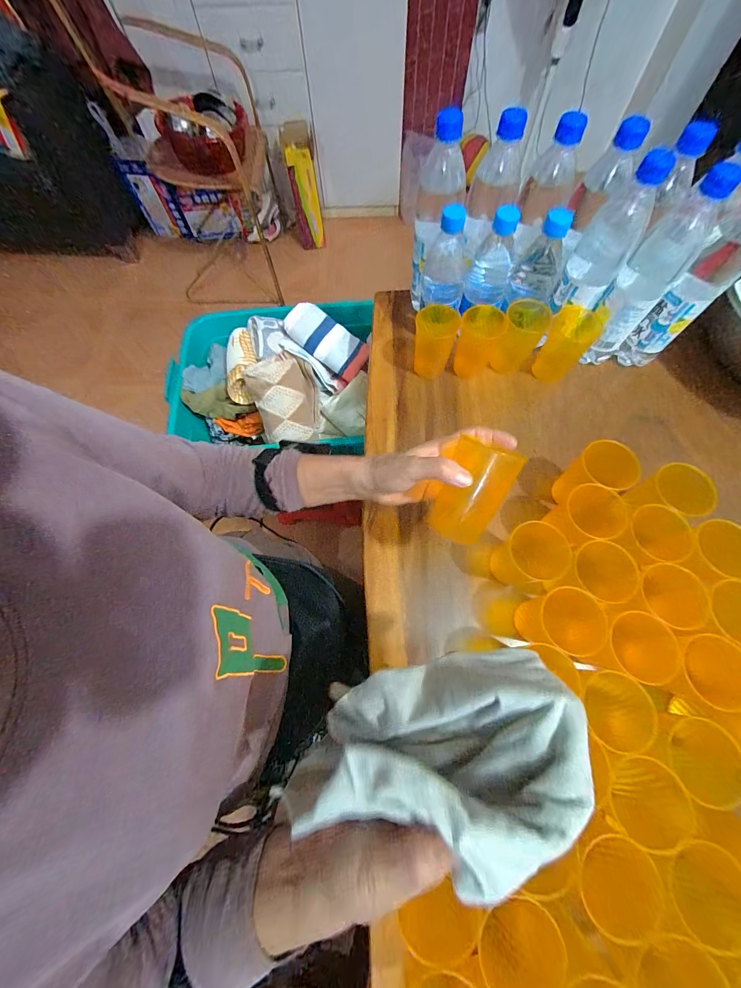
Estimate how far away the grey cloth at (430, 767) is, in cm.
18.7
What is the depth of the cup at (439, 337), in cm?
50.7
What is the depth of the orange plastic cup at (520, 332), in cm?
51.1
